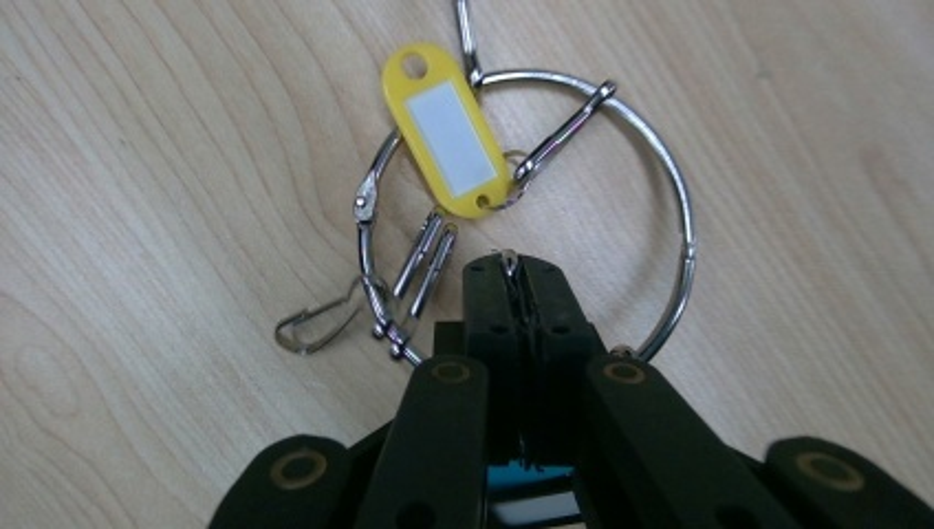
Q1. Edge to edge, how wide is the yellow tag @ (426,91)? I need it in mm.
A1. 21 millimetres

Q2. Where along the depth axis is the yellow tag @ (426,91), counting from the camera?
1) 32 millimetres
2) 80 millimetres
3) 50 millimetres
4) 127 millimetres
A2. 4) 127 millimetres

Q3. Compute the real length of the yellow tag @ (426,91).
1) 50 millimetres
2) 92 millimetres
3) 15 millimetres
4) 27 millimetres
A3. 1) 50 millimetres

